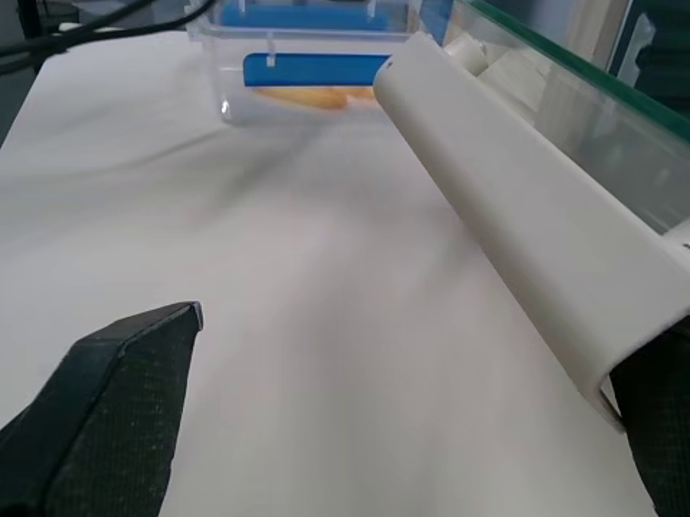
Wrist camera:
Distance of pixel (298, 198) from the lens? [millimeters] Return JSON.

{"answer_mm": 324}

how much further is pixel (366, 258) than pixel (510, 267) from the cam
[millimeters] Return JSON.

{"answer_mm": 182}

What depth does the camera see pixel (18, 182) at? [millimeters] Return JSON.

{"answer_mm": 308}

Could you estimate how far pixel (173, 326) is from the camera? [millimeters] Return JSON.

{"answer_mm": 88}

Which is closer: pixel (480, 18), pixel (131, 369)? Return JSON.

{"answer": "pixel (131, 369)"}

